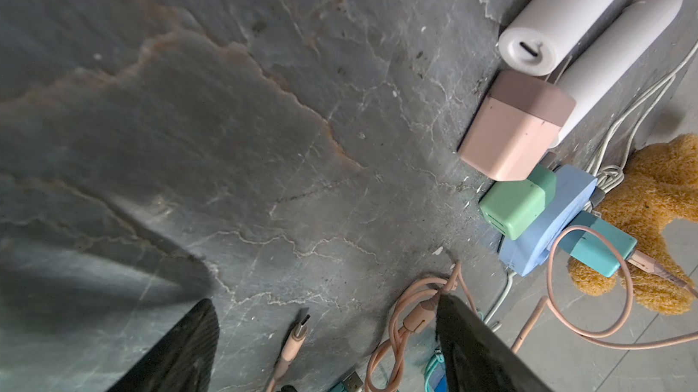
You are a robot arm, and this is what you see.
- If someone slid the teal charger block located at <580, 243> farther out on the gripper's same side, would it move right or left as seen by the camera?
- Right
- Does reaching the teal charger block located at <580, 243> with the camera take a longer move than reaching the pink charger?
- Yes
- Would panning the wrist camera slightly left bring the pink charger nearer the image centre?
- No
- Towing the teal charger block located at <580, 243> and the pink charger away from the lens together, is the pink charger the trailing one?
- Yes
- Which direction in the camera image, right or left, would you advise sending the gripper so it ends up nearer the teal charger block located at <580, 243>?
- Right
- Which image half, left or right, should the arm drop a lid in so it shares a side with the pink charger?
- Right
